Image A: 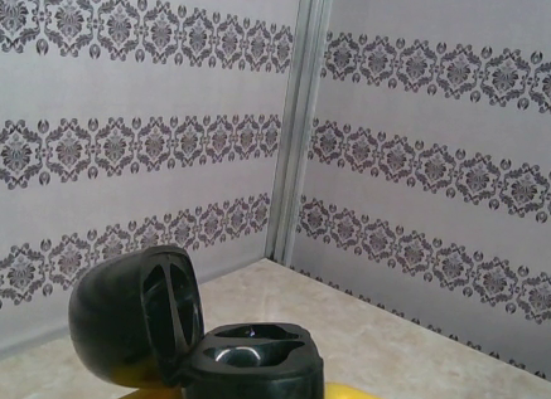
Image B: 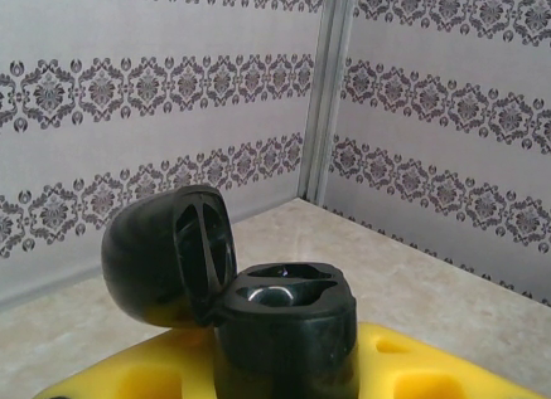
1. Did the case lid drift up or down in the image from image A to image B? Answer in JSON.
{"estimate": "up"}
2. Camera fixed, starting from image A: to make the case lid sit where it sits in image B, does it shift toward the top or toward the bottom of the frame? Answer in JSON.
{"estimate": "toward the top"}
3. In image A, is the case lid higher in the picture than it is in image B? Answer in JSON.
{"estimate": "no"}
